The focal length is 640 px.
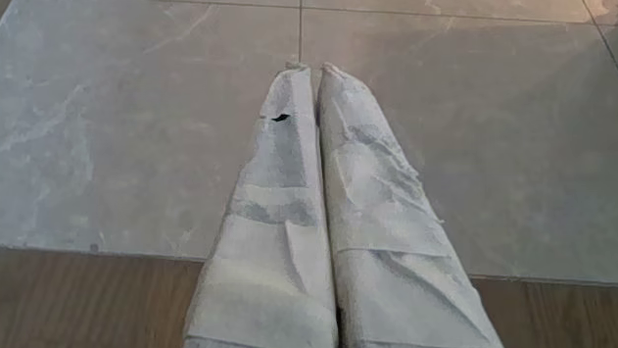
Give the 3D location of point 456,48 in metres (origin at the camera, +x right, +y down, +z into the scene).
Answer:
(0.283, -0.246, 1.252)

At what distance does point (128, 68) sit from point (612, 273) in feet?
2.766

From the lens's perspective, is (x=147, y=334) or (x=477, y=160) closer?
(x=147, y=334)

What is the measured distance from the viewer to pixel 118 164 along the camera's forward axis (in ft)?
3.228

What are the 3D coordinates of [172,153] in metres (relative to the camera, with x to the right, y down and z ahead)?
(-0.220, -0.033, 1.006)

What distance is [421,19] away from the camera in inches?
51.45

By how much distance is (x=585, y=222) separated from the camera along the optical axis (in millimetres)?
1000

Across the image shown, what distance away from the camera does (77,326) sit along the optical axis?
2.653 ft

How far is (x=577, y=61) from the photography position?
1.255 metres

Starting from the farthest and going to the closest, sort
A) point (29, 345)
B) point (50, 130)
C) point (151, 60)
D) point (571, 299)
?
point (151, 60) > point (50, 130) > point (571, 299) > point (29, 345)

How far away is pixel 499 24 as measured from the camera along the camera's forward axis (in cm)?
131.2

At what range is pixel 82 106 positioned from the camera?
1056mm

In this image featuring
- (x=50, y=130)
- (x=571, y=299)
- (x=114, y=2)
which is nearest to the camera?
(x=571, y=299)

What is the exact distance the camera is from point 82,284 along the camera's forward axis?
2.769 ft

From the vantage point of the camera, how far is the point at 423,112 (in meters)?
1.126

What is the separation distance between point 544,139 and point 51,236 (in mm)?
803

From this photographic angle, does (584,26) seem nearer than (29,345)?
No

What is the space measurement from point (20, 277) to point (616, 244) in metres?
0.847

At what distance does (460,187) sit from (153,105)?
1.719 feet

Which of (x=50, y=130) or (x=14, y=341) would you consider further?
(x=50, y=130)

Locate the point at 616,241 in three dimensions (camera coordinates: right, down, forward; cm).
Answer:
(44.4, 9.6, 98.1)

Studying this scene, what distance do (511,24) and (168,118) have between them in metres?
0.733

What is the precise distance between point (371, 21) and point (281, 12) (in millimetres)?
184
